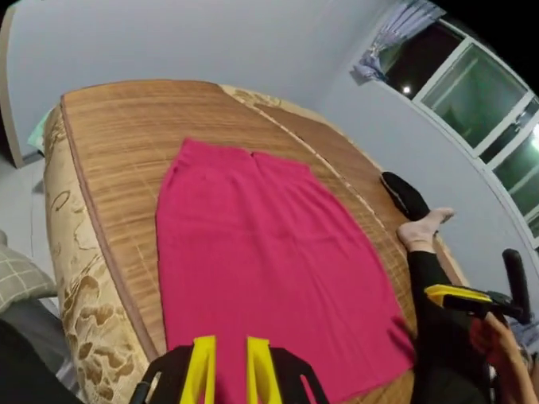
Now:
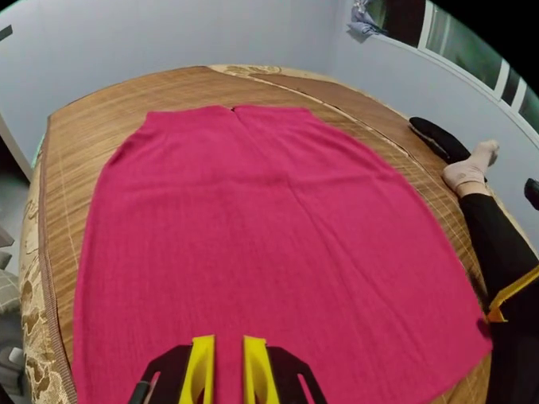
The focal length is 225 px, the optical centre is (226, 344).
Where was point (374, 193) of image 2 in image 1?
[346, 251]
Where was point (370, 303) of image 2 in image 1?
[338, 328]
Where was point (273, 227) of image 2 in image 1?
[287, 273]
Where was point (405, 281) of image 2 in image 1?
[358, 315]
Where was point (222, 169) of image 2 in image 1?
[251, 218]
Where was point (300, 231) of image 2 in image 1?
[301, 278]
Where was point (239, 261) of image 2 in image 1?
[269, 295]
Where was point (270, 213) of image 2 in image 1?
[284, 262]
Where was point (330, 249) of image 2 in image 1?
[318, 292]
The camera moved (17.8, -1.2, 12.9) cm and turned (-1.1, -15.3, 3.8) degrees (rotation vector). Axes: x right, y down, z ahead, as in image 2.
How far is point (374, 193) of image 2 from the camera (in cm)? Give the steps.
Match in image 1: (346, 251)
Lens distortion: too large to triangulate
Depth by eye ≈ 33.1 cm
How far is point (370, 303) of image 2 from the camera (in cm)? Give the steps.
Match in image 1: (338, 328)
Lens distortion: too large to triangulate
Depth by eye ≈ 26.1 cm
